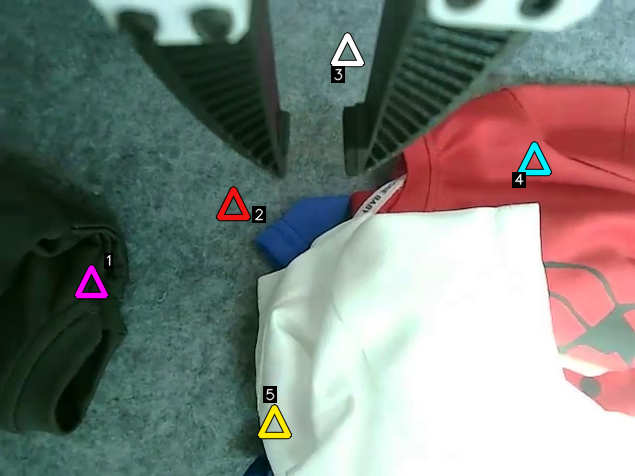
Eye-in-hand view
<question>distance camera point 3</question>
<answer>approximately 24.6 cm</answer>
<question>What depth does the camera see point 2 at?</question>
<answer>approximately 23.8 cm</answer>
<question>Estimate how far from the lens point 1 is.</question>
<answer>approximately 21.1 cm</answer>
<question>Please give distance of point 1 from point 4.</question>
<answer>approximately 22.2 cm</answer>
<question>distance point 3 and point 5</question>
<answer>approximately 19.3 cm</answer>
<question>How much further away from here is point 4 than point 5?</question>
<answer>approximately 3.0 cm</answer>
